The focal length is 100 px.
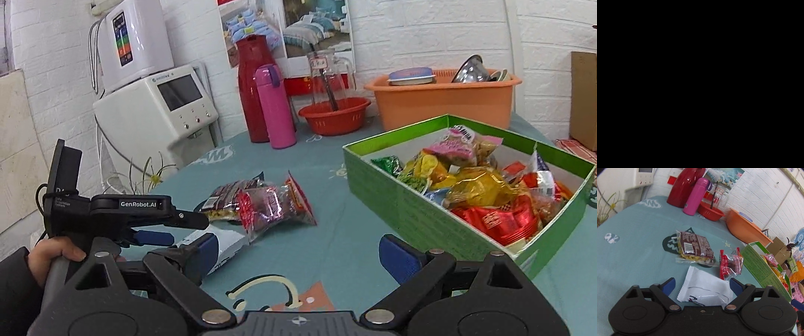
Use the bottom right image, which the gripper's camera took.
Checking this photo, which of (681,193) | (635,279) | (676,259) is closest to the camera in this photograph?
(635,279)

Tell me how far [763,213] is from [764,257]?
507mm

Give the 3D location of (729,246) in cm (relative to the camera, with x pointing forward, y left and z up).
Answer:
(38.0, -10.6, 4.1)

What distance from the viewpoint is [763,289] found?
3.18 inches

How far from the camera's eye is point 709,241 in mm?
328

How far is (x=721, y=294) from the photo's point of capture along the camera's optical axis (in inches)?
5.97

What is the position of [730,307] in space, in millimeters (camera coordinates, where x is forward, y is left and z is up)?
(61, -20, -36)

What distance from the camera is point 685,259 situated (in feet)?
0.67

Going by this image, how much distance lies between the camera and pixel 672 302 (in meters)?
0.07

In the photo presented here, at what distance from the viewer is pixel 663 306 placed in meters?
0.06

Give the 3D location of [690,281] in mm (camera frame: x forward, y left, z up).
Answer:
(163, 22, -43)

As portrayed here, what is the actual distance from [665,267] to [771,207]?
2.816ft

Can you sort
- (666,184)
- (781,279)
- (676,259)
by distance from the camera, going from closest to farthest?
(676,259), (781,279), (666,184)

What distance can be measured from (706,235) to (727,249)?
0.09 m

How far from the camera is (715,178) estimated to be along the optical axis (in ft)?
1.46

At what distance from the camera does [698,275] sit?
0.566ft

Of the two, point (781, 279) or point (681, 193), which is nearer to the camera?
point (781, 279)

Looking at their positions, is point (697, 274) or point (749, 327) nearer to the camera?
point (749, 327)

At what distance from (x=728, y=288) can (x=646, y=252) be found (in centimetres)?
18.0

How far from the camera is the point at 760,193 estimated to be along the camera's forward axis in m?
0.50

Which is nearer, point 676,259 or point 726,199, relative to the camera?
point 676,259

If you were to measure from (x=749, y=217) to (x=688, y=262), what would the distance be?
2.219 ft

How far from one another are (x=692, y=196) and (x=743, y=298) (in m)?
0.44
